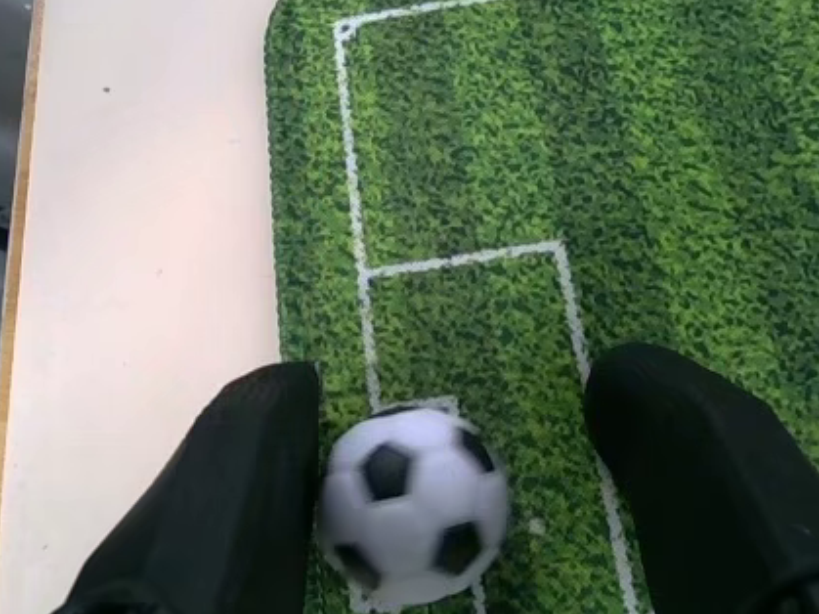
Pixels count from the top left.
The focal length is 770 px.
Operator: need width of the soccer ball
Use a full sentence.
Robot: The real-world width of the soccer ball is close to 2.2 cm.
Operator: How far from the camera would you say the soccer ball is? Use a full sentence.
Robot: The depth at the soccer ball is 8.7 cm.
